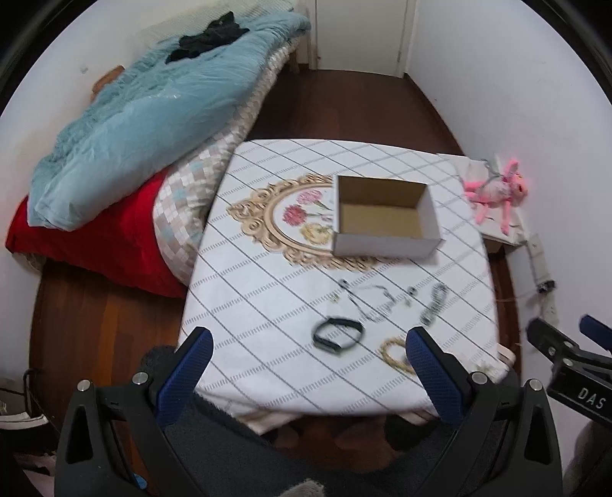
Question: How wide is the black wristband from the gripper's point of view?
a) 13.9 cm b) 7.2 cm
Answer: b

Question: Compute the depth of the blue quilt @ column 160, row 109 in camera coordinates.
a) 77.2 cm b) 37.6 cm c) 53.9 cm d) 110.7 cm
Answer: b

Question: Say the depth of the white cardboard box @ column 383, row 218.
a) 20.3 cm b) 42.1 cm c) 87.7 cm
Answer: b

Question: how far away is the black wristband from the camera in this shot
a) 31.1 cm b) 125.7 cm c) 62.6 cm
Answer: a

